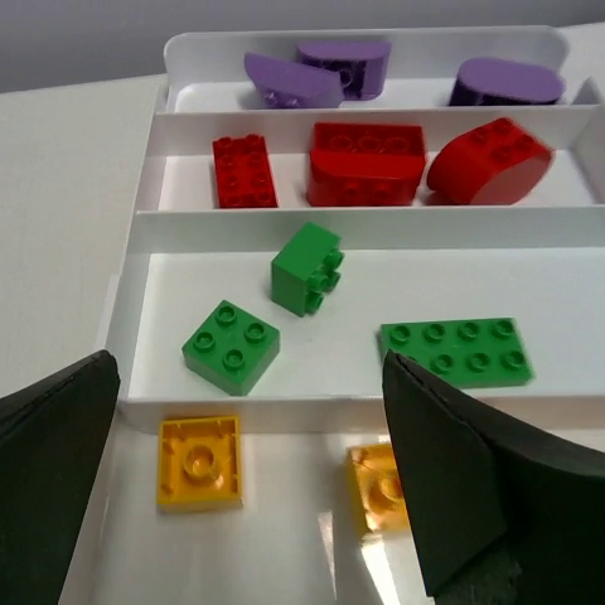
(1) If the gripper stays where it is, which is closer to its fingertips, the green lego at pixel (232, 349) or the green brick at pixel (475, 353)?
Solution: The green lego
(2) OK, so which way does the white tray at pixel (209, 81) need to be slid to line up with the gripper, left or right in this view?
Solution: Right
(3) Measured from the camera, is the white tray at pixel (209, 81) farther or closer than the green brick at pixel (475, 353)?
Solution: Farther
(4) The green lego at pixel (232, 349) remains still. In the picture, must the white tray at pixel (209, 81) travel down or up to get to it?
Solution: Down
